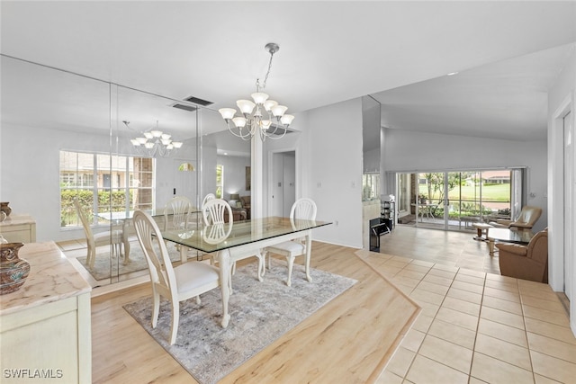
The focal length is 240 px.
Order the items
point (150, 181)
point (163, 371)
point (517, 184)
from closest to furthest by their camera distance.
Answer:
1. point (163, 371)
2. point (150, 181)
3. point (517, 184)

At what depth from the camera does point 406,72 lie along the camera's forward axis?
8.63 feet

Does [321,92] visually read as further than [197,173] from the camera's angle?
No

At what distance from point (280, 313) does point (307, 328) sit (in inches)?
12.8

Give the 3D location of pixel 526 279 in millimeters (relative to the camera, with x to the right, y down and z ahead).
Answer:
(3105, 1134, 3139)

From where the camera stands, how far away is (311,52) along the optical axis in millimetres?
2246

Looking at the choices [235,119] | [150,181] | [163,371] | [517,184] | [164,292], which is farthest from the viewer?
[517,184]

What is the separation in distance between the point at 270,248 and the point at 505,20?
9.59 ft

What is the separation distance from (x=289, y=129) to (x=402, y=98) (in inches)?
91.3

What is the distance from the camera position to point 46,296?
96cm

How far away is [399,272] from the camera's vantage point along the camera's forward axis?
339cm

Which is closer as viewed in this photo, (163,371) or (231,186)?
(163,371)

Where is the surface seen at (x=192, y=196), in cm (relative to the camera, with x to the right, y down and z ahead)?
(-150, 7, 379)

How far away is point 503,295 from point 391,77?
9.00ft

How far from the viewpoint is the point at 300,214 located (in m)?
3.82

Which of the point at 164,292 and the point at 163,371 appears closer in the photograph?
the point at 163,371

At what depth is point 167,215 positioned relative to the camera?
137 inches

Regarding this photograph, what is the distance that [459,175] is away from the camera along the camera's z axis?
7484mm

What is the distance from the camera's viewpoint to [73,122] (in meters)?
2.70

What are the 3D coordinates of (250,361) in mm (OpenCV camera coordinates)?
(-262, 1186, 1692)

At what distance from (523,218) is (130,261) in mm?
7994

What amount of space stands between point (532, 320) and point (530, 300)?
0.51m

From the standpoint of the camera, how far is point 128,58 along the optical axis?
233cm
